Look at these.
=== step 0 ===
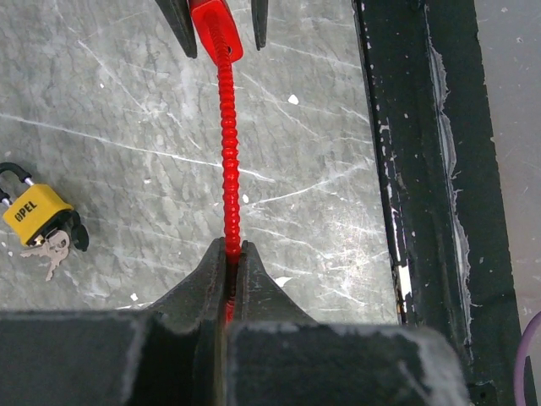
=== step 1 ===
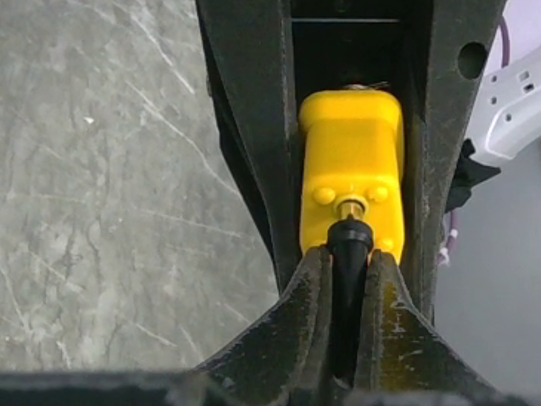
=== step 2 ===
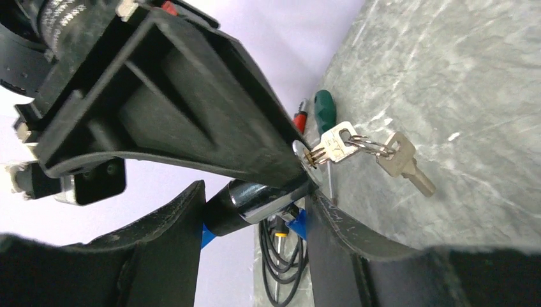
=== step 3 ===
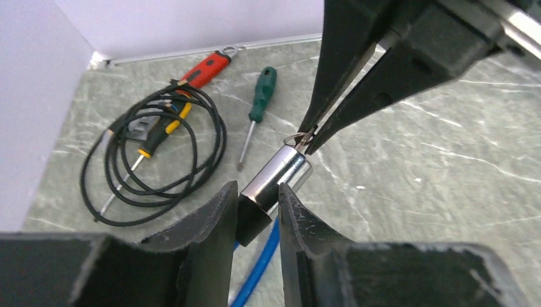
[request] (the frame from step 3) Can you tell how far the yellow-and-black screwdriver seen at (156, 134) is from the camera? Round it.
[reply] 37 centimeters
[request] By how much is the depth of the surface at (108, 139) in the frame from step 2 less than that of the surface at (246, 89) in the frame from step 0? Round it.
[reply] 23 centimeters
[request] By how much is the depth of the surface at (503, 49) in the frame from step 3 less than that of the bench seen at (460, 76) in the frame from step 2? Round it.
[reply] 11 centimeters
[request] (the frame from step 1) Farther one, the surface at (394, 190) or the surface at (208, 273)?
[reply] the surface at (208, 273)
